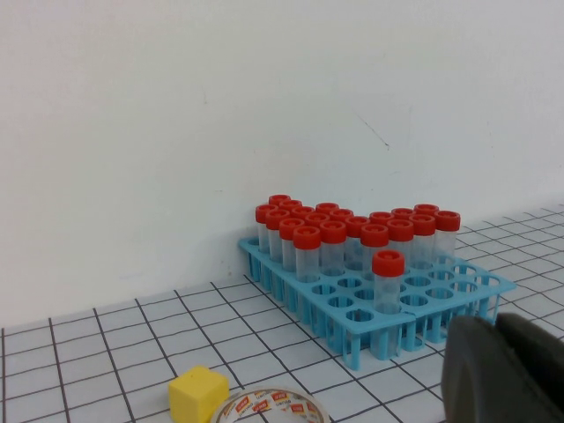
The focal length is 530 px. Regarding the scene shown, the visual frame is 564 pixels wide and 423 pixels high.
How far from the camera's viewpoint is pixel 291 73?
653 mm

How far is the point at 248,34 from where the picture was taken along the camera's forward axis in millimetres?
614

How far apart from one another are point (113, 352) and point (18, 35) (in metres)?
0.321

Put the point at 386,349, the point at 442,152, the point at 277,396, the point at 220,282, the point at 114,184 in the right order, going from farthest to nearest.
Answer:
the point at 442,152 → the point at 220,282 → the point at 114,184 → the point at 386,349 → the point at 277,396

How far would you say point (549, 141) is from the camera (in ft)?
2.962

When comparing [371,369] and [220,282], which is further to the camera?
[220,282]

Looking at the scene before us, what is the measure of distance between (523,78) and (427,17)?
8.51 inches

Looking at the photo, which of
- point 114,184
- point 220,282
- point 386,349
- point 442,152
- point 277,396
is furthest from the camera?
point 442,152

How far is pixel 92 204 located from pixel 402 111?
426 mm

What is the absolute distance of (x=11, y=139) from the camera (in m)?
0.540

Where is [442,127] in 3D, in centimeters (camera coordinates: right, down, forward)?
(23.2, -13.1, 78.8)

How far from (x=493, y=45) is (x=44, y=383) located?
2.361 feet

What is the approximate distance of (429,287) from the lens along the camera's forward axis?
56.4 cm

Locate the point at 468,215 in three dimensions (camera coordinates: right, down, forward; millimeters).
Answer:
(298, -2, 870)

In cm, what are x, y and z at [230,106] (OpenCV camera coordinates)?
(-6.3, -13.0, 63.1)

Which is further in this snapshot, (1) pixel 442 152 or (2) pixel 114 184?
(1) pixel 442 152

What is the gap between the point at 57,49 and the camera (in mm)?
533

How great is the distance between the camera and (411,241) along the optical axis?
59.6cm

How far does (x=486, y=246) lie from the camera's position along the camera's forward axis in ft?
2.623

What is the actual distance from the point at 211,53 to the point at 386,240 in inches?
11.15

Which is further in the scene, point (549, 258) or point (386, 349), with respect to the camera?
point (549, 258)

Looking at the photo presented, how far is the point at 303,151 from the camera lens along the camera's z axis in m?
0.695

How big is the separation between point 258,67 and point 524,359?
1.893 ft
